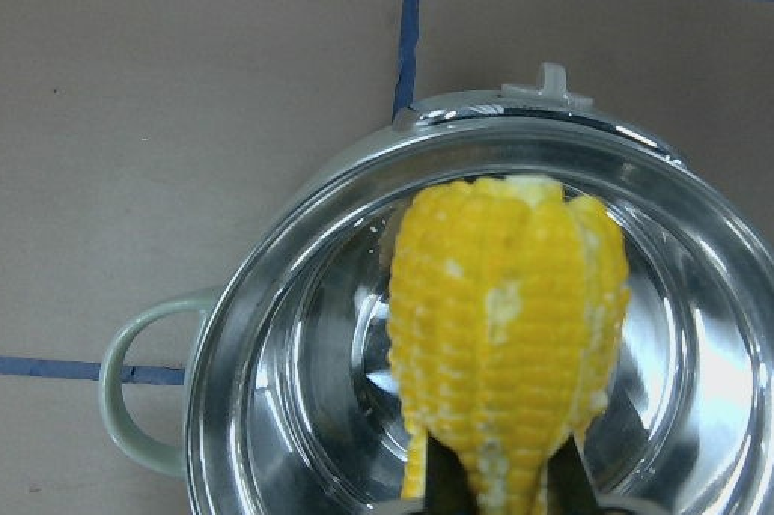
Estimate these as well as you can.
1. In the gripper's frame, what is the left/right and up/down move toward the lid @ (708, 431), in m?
Shift 0.104 metres to the right and 0.051 metres down.
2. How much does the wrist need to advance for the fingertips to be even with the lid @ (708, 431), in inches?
5.5 inches or so.
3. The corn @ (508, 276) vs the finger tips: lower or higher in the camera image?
In the camera image, the corn @ (508, 276) appears higher than the finger tips.
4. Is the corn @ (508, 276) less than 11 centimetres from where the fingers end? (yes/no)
yes
